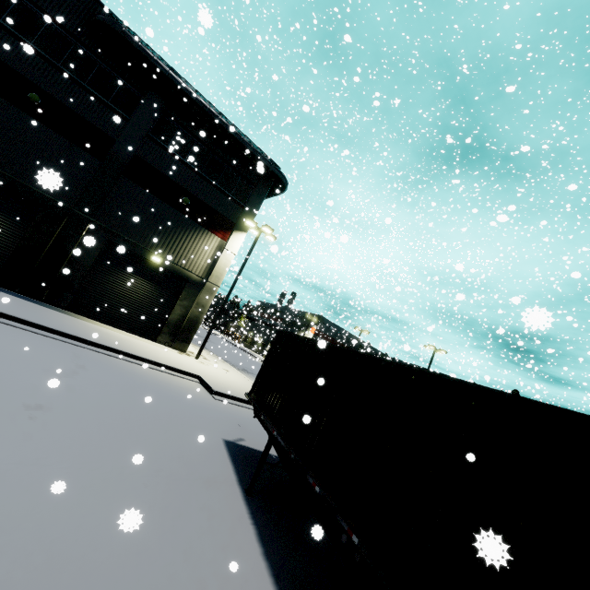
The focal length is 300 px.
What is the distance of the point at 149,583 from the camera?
3445 millimetres

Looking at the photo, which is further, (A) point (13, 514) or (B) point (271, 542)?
(B) point (271, 542)

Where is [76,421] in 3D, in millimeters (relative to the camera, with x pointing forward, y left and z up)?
(6121, 4524, -2630)

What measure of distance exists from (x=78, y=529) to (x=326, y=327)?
49.7 metres

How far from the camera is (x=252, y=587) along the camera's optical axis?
403 cm

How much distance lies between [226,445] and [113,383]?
13.3 feet

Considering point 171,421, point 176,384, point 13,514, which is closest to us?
point 13,514

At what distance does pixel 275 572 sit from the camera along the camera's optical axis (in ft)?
14.7

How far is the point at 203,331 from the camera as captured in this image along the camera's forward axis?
56750 millimetres

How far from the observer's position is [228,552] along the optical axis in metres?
4.45

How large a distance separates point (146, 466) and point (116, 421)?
5.96 feet

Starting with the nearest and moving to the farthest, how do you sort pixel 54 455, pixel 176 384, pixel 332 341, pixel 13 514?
pixel 13 514, pixel 54 455, pixel 176 384, pixel 332 341

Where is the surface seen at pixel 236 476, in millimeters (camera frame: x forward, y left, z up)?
(6891, 1367, -4231)

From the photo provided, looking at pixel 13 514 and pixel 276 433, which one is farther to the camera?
pixel 276 433

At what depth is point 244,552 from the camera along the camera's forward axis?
4.61 m

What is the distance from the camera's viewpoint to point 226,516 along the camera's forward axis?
17.3ft

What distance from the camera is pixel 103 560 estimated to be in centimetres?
346

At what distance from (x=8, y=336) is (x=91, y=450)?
6.56m

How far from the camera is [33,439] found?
502 centimetres

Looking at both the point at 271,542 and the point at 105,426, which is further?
the point at 105,426

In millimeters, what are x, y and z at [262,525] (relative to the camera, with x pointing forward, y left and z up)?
(5516, 612, -4300)

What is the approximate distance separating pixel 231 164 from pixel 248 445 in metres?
17.7

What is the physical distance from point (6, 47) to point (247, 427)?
12.3 metres
